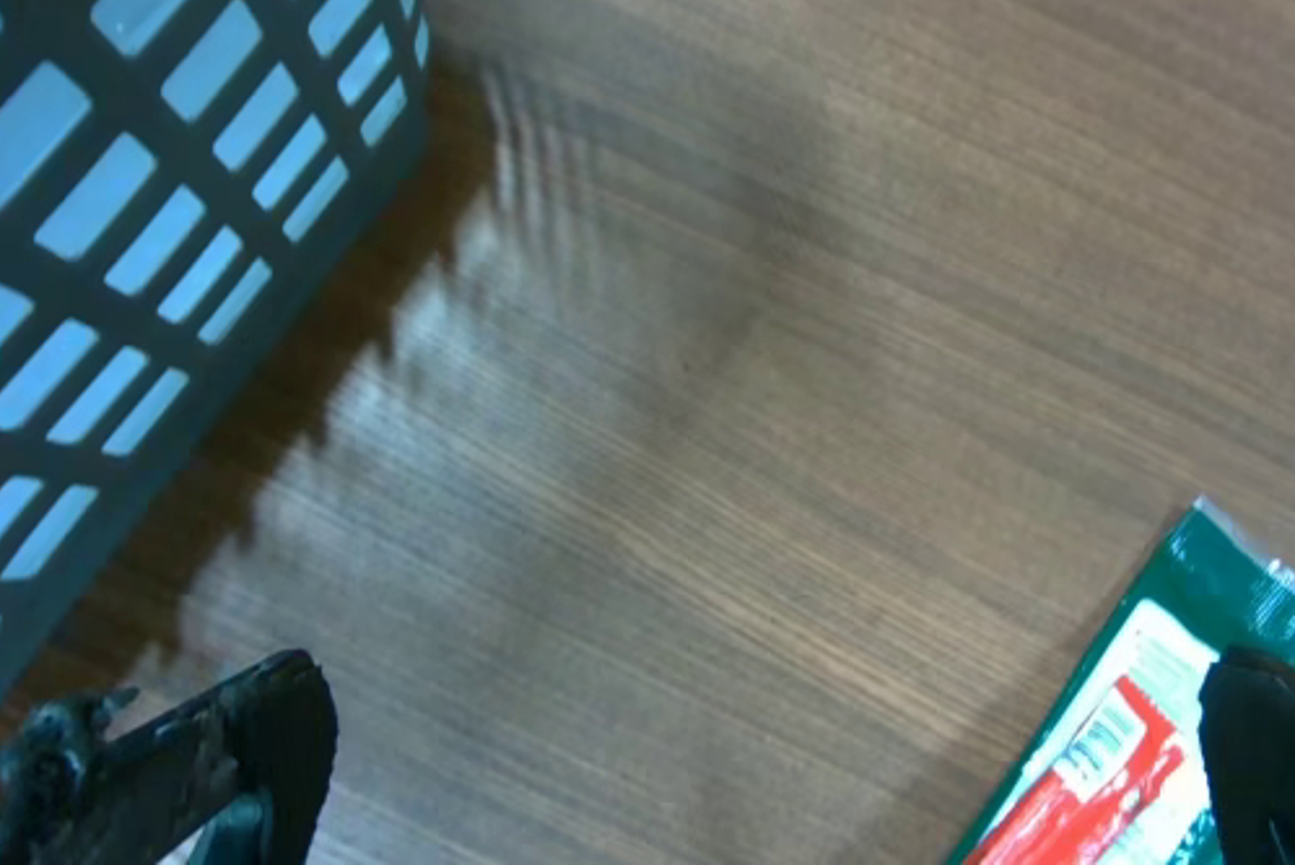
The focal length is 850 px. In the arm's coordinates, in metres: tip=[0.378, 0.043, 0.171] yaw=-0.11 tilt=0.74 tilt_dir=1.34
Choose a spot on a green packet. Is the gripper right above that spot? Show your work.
Green packet: at (1213, 601)
Where the gripper would land: (707, 662)
Offset right in the picture ≈ 0.175 m
Offset up in the picture ≈ 0.020 m
Picture right, in the arm's axes = (cos(yaw), sin(yaw)) = (cos(-0.11), sin(-0.11)) = (0.994, -0.110)
Picture up, in the arm's axes = (-sin(yaw), cos(yaw)) = (0.110, 0.994)
Move = offset right · picture right + offset up · picture up = 0.175 · (0.994, -0.110) + 0.020 · (0.110, 0.994) = (0.176, 0.001) m
New position = tip + move = (0.378, 0.043) + (0.176, 0.001) = (0.554, 0.044) m
Distance to move = √(0.176² + 0.001²) = 0.176 m
Lined up (within 0.02 m)? 0.176 ≥ 0.02, so no
